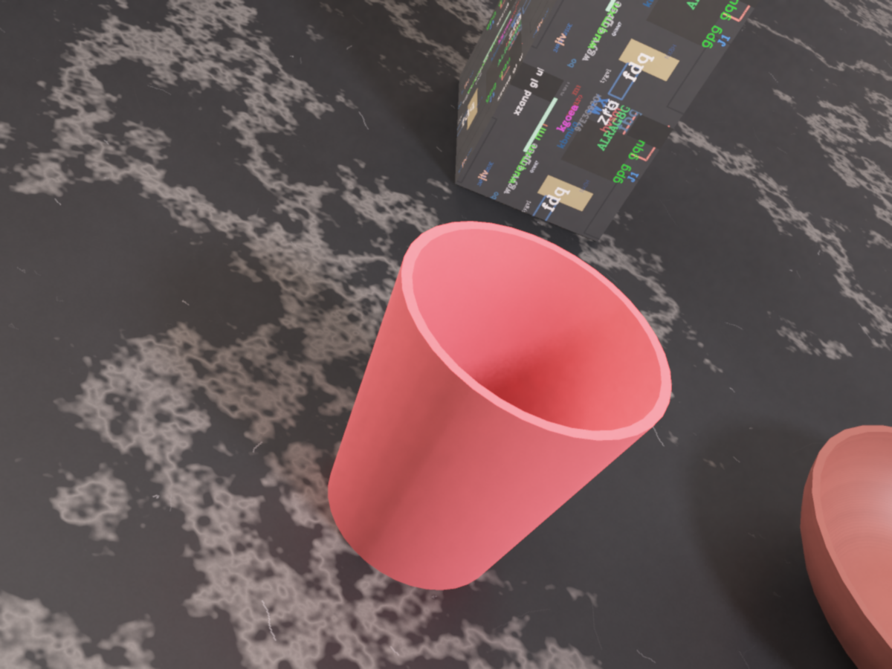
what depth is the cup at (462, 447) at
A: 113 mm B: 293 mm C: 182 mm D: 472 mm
B

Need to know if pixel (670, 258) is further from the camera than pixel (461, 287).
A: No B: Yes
B

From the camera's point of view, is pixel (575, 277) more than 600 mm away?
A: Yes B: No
B

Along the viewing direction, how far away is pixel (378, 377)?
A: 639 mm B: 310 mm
B

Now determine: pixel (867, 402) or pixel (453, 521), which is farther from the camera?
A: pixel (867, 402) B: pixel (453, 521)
A

